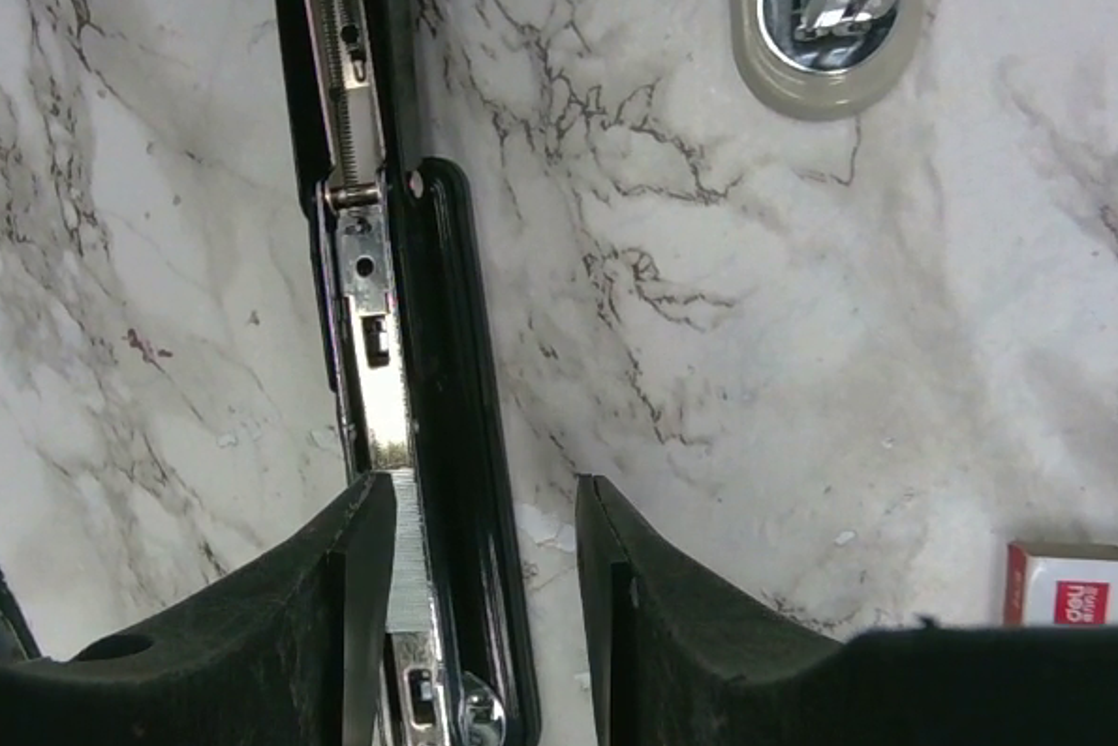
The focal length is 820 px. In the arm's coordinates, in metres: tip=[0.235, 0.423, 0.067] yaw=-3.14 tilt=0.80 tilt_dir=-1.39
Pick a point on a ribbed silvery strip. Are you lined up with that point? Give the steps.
Ribbed silvery strip: at (410, 570)
Going straight down, the gripper lands at: (534, 447)
Gap right in the image ~ -0.023 m
Gap up in the image ~ -0.023 m
Image right, in the arm's axes = (cos(yaw), sin(yaw)) = (cos(-3.14), sin(-3.14)) = (-1.000, -0.002)
Image up, in the arm's axes = (-sin(yaw), cos(yaw)) = (0.002, -1.000)
Move = gap right * image right + gap up * image up = -0.023 * (-1.000, -0.002) + (-0.023) * (0.002, -1.000) = (0.023, 0.023) m
New position = tip + move = (0.235, 0.423) + (0.023, 0.023) = (0.258, 0.446) m
Length of the move = sqrt(0.023**2 + 0.023**2) = 0.033 m
Lined up (within 0.02 m)? 0.033 >= 0.02, so no
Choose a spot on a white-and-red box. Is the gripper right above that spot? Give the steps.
White-and-red box: at (1073, 581)
Going straight down, the gripper lands at: (534, 447)
Gap right in the image ~ 0.115 m
Gap up in the image ~ -0.024 m
Image right, in the arm's axes = (cos(yaw), sin(yaw)) = (cos(-3.14), sin(-3.14)) = (-1.000, -0.002)
Image up, in the arm's axes = (-sin(yaw), cos(yaw)) = (0.002, -1.000)
Move = gap right * image right + gap up * image up = 0.115 * (-1.000, -0.002) + (-0.024) * (0.002, -1.000) = (-0.115, 0.024) m
New position = tip + move = (0.235, 0.423) + (-0.115, 0.024) = (0.120, 0.447) m
Length of the move = sqrt((-0.115)**2 + 0.024**2) = 0.117 m
Lined up (within 0.02 m)? 0.117 >= 0.02, so no
